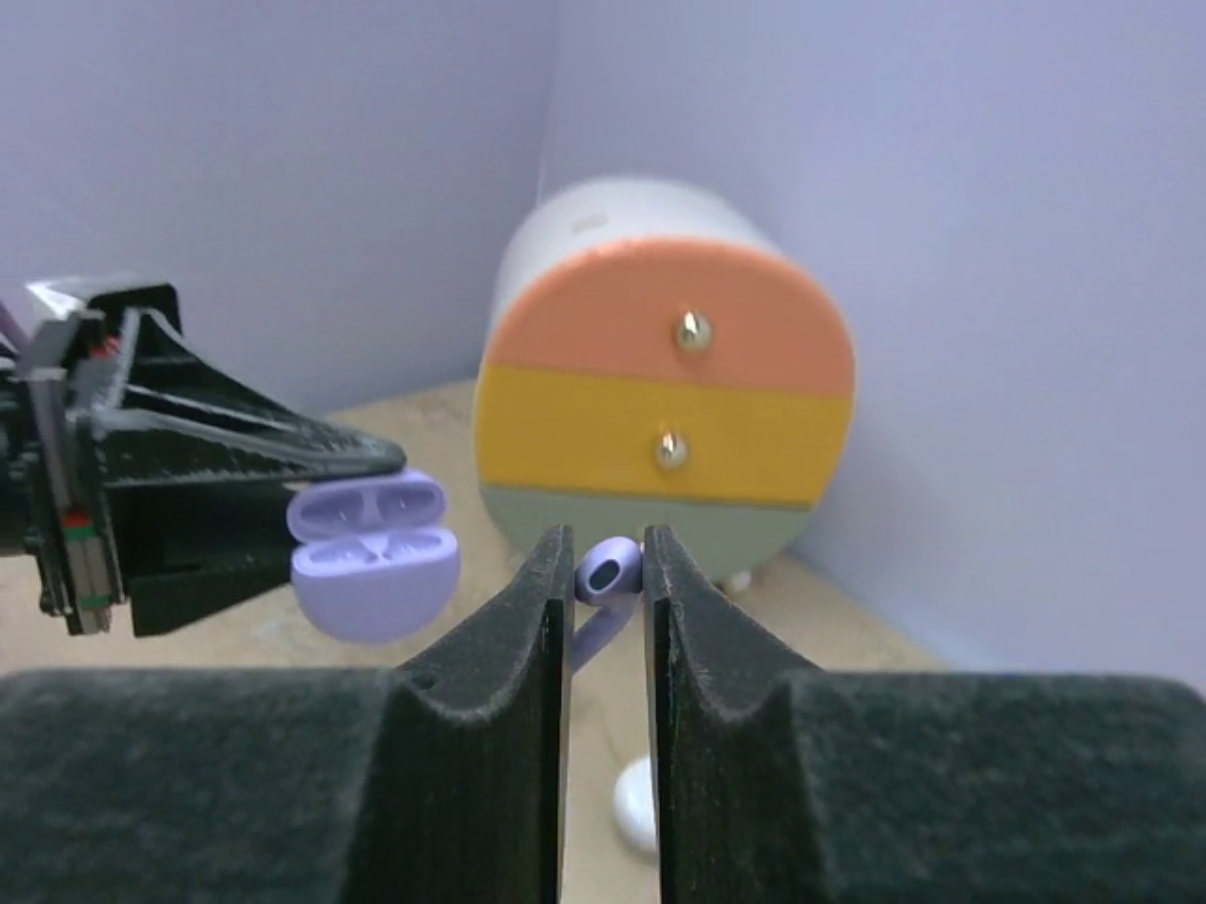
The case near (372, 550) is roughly 48 mm across.
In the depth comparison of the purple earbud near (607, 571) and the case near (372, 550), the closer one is the purple earbud.
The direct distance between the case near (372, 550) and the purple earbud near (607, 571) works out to 106 mm.
